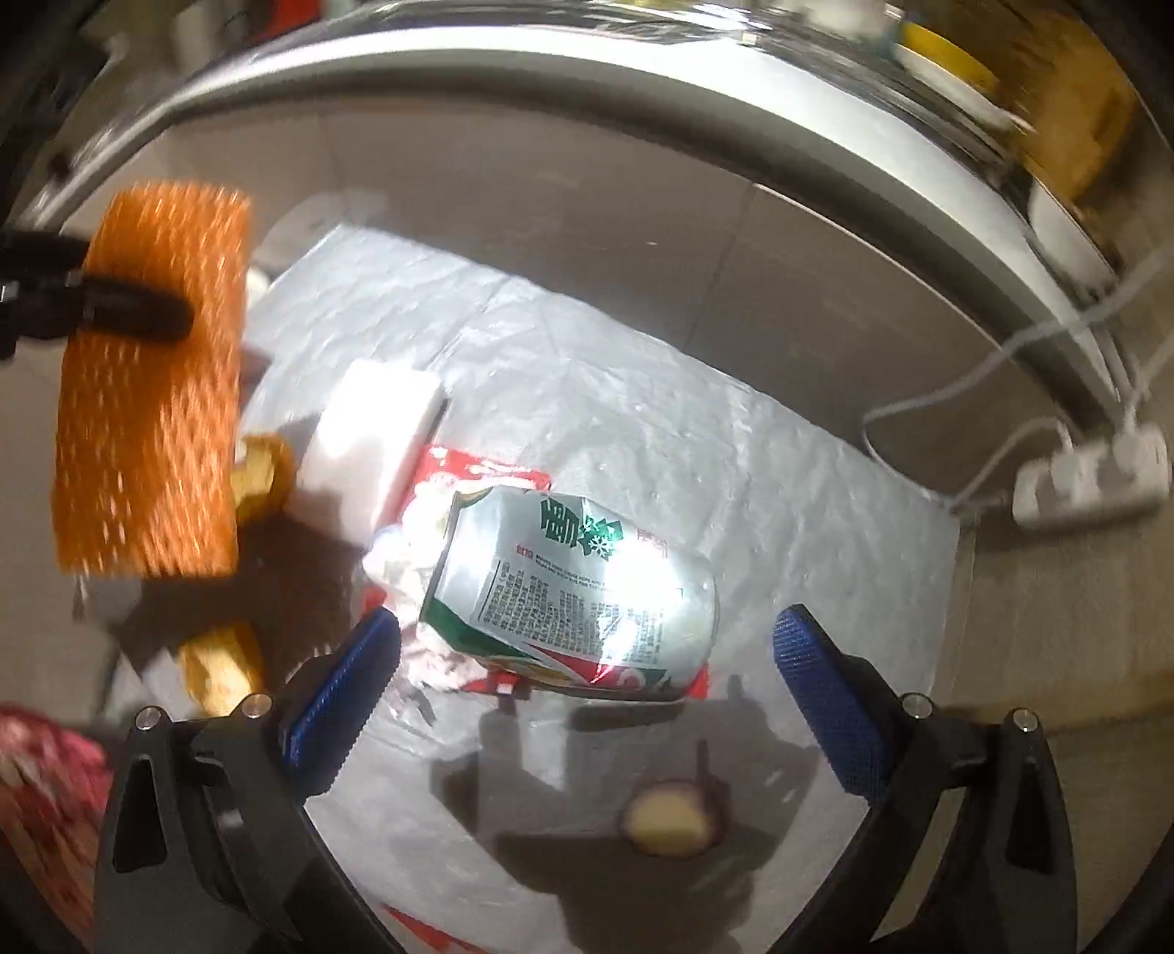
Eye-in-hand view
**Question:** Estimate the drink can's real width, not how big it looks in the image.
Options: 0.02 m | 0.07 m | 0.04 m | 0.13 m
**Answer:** 0.07 m

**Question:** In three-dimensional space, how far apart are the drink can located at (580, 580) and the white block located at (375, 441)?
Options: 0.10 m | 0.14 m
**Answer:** 0.14 m

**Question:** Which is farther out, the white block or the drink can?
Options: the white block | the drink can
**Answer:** the white block

